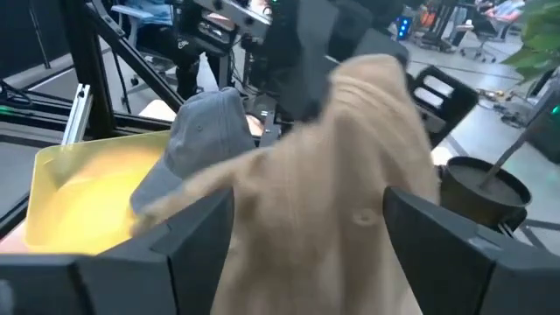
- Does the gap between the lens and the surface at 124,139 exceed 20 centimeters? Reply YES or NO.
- YES
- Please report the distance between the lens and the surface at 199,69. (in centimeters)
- 237.0 centimeters
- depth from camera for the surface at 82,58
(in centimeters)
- 46.6 centimeters
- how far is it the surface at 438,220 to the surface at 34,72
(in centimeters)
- 344.1 centimeters
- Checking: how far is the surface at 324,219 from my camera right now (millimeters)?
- 111 millimeters
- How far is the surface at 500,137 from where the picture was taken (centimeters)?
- 281.8 centimeters
